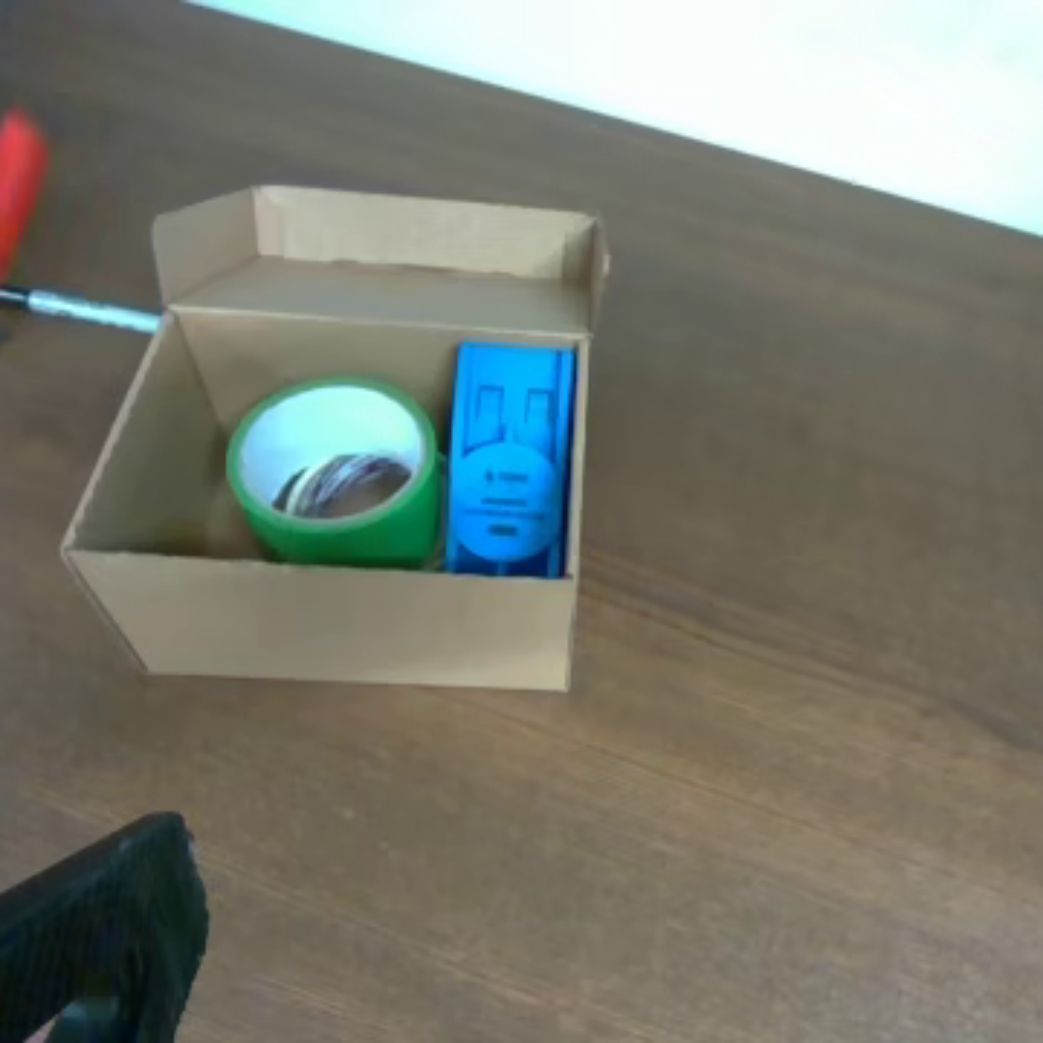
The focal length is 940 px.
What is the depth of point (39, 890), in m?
0.073
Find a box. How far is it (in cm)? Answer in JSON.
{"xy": [328, 285], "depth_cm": 45.6}
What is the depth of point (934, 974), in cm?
38.9
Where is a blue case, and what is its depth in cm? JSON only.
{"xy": [514, 380], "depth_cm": 43.6}
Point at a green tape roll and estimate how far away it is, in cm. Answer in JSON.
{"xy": [334, 453], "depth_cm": 44.9}
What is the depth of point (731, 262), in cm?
64.4
